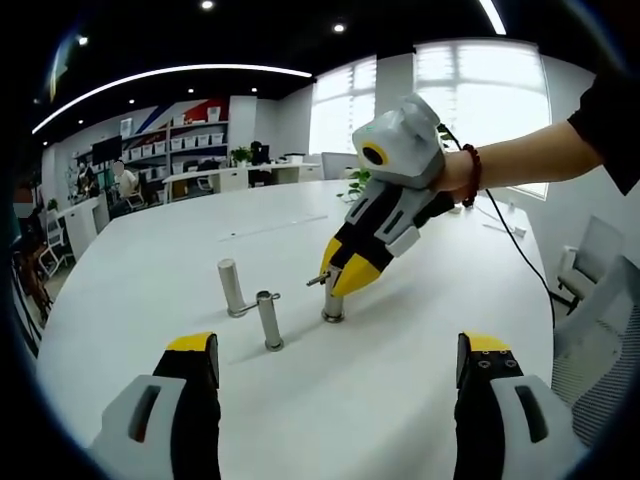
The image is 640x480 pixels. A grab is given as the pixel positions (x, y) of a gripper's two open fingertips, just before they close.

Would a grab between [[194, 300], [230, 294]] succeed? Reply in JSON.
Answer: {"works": false, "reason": "finger_hits_object"}

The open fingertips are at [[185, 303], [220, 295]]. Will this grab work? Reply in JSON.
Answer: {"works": false, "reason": "finger_hits_object"}

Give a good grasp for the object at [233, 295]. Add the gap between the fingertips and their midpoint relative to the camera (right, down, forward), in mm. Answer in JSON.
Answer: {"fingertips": [[214, 293], [249, 285]], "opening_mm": 41, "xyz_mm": [-107, 49, 204]}

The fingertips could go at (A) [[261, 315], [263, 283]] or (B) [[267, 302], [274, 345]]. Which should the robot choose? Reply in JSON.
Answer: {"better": "B", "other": "finger_hits_object"}

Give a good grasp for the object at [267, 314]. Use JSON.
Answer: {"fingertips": [[256, 308], [287, 334]]}

